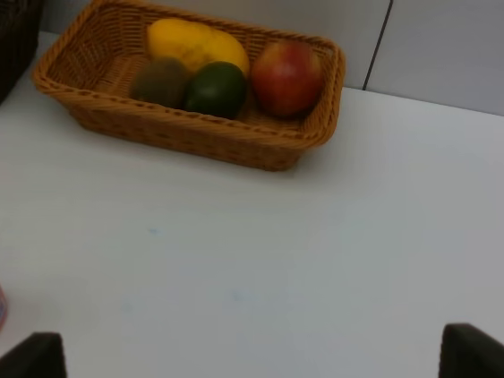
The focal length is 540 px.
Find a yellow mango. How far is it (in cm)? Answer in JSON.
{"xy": [195, 44], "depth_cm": 60.5}
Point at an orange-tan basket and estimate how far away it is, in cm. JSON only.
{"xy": [88, 69], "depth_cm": 60.9}
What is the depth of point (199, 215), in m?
0.511
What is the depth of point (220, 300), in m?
0.448
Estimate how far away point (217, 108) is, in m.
0.547
